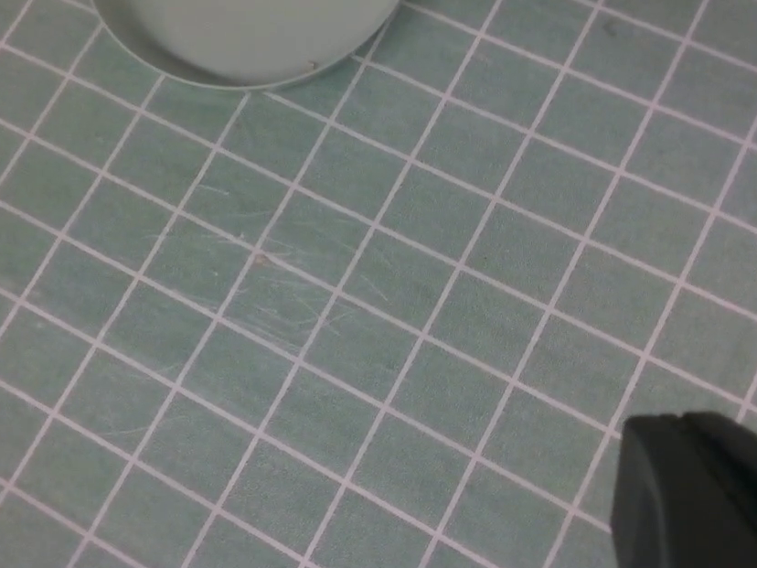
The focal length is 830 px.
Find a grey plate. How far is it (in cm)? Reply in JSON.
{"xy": [240, 10], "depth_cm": 46.5}
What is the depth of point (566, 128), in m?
0.430
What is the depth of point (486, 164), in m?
0.430
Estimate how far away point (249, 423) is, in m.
0.409
